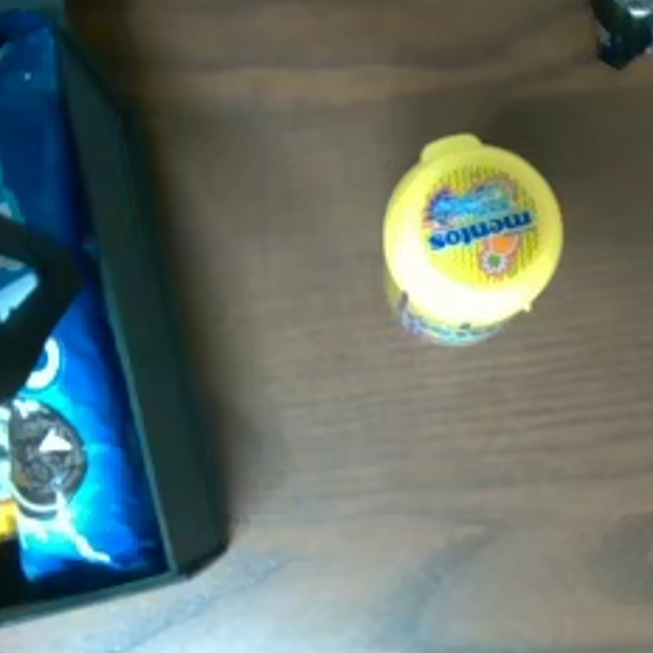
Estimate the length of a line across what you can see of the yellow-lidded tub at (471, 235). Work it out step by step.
Physical span ≈ 5.5 cm
Edge pixels: (387, 240), (561, 240)
Span in pixels = 561 - 387 = 174 px
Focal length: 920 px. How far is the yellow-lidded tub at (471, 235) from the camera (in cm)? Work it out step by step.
Depth = focal length × physical span / span in pixels = 920 × 5.5 / 174 = 29.1 cm
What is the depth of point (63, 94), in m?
0.280
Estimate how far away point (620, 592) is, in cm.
37.1
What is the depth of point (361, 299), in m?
0.371
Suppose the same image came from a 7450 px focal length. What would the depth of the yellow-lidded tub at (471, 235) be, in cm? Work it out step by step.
Depth = focal length × physical span / span in pixels = 7450 × 5.5 / 174 = 235.5 cm
